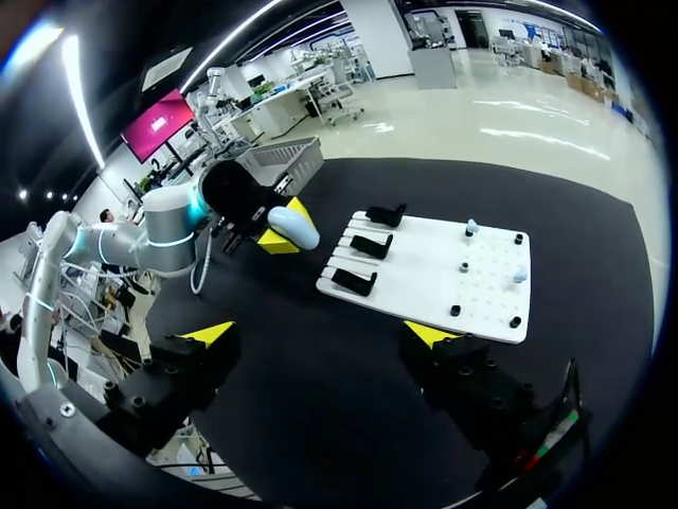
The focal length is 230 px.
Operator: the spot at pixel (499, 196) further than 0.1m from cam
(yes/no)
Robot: Yes.
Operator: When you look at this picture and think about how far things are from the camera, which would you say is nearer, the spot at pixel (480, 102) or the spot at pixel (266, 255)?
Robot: The spot at pixel (266, 255).
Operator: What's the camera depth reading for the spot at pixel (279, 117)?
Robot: 3.45m.
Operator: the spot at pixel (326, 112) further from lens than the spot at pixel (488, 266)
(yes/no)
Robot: Yes.
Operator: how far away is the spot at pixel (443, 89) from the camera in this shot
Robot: 2.64m.
